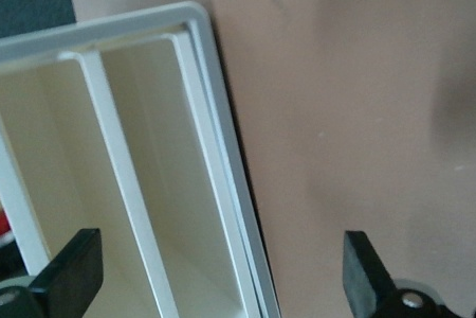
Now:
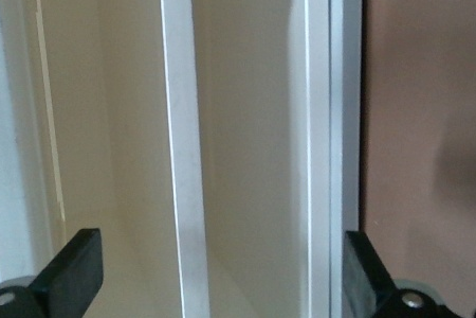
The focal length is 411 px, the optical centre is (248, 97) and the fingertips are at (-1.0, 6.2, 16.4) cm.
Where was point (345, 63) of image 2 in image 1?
[218, 111]
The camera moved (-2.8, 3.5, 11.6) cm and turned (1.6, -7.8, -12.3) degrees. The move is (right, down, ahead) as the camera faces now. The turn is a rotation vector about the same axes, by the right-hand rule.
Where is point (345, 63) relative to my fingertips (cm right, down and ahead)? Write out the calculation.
Same point in image 1: (218, 111)
Lens distortion: small
With the camera's turn undone = (218, 111) rotated by (-1.6, 7.8, 12.3) degrees = (270, 122)
Disparity in x = 270 − 345 = -75 px
Pixels from centre = 270 − 248 = 22 px
Depth = (focal length × move right − pixels from centre × move ahead) / disparity = (411 × (-2.8) − 22 × 11.6) / (-75) = (-1150.8 − 255.2) / (-75) = -1406 / (-75) = 18.7 cm
Right of the camera = (x − centre x) × depth / focal length = (345 − 248) × 18.7 / 411 = 4.4 cm
Down from the camera = (y − centre y) × depth / focal length = (63 − 97) × 18.7 / 411 = -1.5 cm
From the fingertips = (right, down, depth) − fingertips = (4.4, -1.5, 18.7) − (-1.0, 6.2, 16.4) = (5.4, -7.7, 2.3) cm
Between the fingers? no
